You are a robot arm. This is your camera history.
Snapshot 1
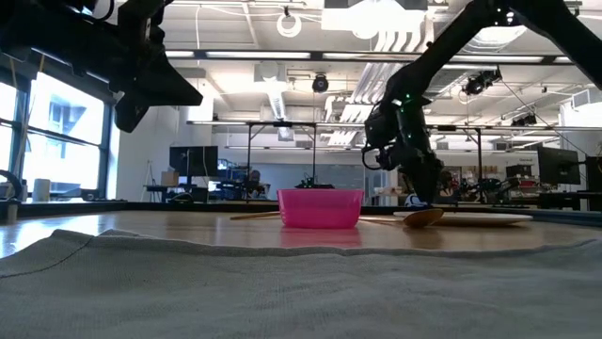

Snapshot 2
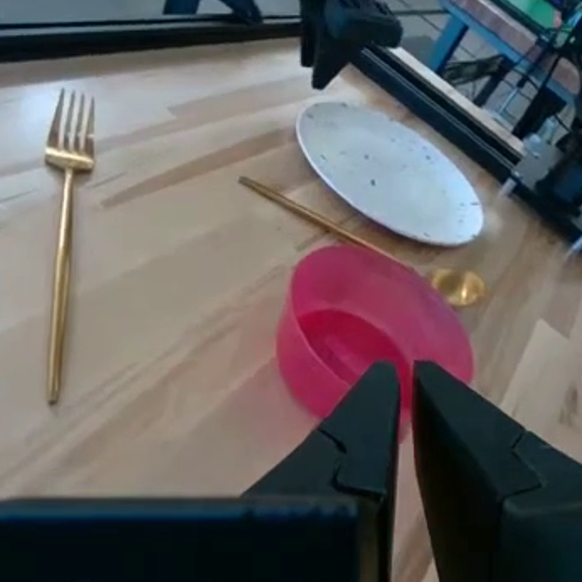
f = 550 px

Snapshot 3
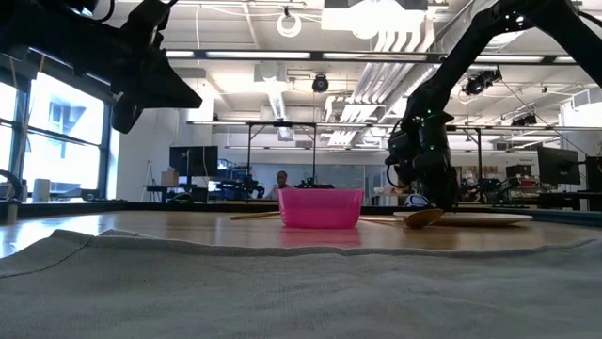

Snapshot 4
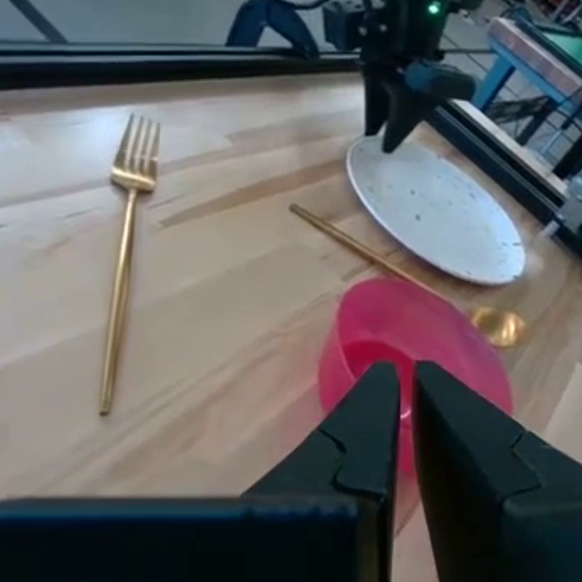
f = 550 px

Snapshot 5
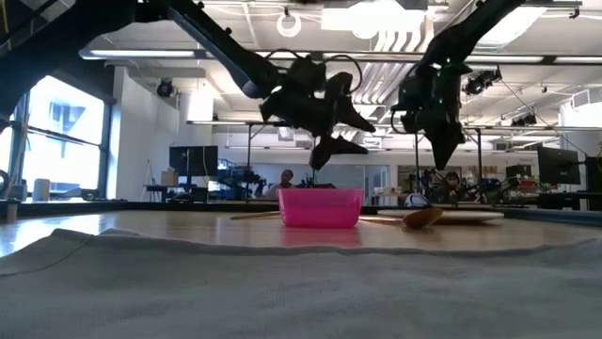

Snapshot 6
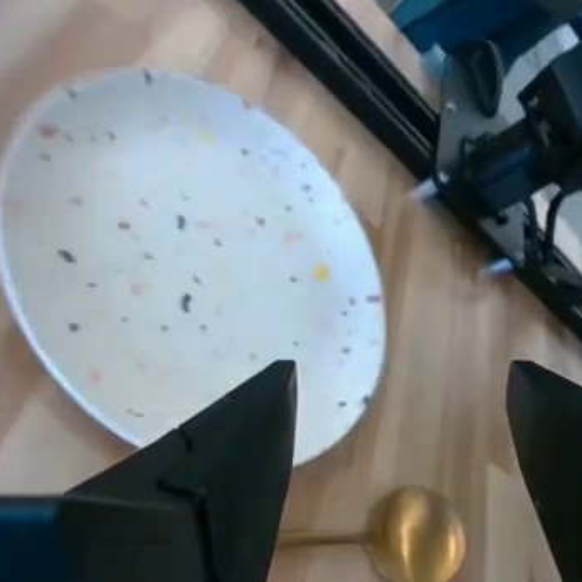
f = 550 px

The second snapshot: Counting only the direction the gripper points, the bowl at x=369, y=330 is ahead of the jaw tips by 10 inches.
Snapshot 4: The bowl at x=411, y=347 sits 11 inches from the gripper's fingertips.
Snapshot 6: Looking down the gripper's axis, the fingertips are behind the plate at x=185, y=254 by 6 inches.
